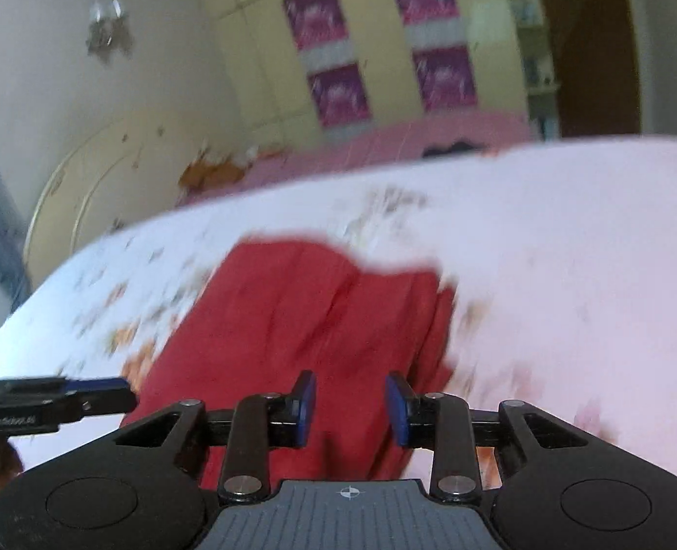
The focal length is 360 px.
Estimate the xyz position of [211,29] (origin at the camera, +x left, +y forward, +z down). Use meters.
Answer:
(0.983, 2.201, -1.878)

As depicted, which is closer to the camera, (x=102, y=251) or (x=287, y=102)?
(x=102, y=251)

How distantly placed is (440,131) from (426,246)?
154.6cm

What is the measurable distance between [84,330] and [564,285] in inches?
30.05

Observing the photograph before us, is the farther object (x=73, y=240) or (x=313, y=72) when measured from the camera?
(x=313, y=72)

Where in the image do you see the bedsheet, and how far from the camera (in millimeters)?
(569, 272), 358 millimeters

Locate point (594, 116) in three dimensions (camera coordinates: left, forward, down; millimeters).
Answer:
(-2120, 2294, -1364)

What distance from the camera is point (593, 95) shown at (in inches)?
86.39

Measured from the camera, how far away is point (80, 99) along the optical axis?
4.414ft

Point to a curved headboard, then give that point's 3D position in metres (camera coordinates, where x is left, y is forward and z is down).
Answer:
(105, 174), at (1.157, 1.496, -0.509)

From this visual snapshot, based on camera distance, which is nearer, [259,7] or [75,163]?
[75,163]

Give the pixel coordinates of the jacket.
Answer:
(311, 315)

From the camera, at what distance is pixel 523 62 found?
2191 mm

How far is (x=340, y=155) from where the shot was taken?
1.889 meters

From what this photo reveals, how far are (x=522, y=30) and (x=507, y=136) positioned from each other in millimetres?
1497

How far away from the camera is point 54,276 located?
36.44 inches

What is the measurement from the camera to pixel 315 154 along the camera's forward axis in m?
2.135

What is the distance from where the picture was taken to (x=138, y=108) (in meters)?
1.714

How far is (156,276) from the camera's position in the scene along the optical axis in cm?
64.6

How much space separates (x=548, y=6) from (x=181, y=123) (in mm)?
2792
